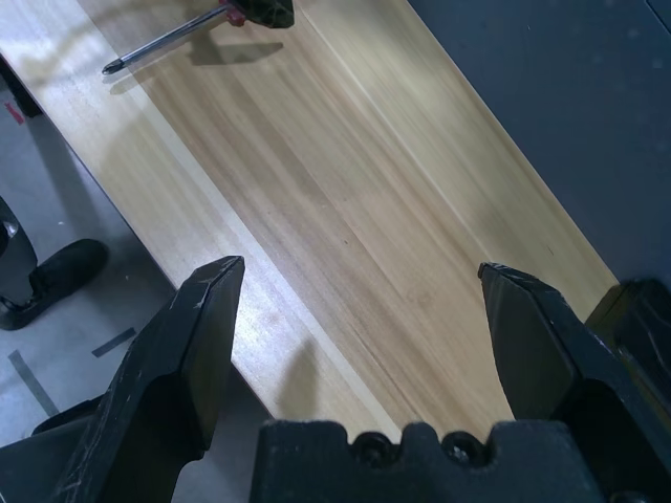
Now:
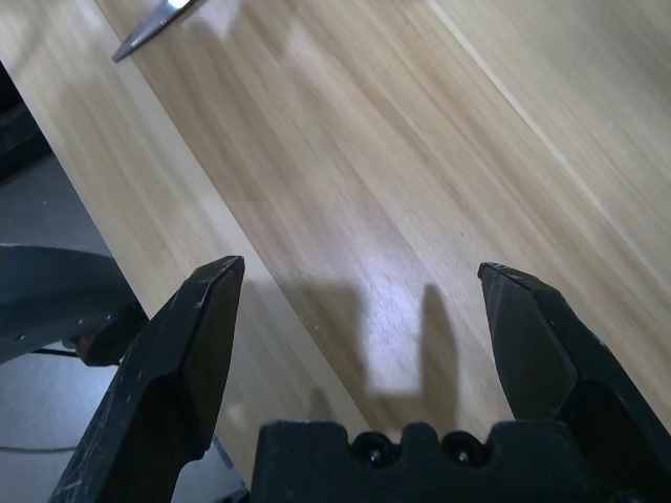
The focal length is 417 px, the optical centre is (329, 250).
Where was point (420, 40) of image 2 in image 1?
out of view
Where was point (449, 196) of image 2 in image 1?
[277, 71]
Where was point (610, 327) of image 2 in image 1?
[368, 148]
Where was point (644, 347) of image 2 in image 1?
[385, 159]
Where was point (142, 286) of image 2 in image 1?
[53, 101]
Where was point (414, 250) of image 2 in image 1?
[256, 98]
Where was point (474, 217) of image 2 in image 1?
[293, 84]
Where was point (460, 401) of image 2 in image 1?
[286, 183]
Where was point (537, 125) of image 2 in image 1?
[329, 40]
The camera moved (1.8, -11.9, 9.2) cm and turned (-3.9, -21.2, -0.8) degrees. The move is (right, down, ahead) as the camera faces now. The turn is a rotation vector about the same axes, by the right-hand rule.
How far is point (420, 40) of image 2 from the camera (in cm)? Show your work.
Match in image 1: out of view, so can't triangulate
Depth ~ 19.7 cm
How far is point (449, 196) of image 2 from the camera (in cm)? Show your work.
Match in image 1: (277, 71)
Lens distortion: small
Without the rotation = (277, 71) rotated by (3.9, 21.2, 0.8) degrees = (438, 31)
Disparity in y = 31 - 196 = -165 px
Pixels from centre = 31 - 250 = -219 px
Depth = (focal length * move down - pixels from centre * move ahead) / disparity = (417 * (-11.9) - (-219) * 9.2) / (-165) = (-4962.3 - (-2014.8)) / (-165) = -2947.5 / (-165) = 17.9 cm
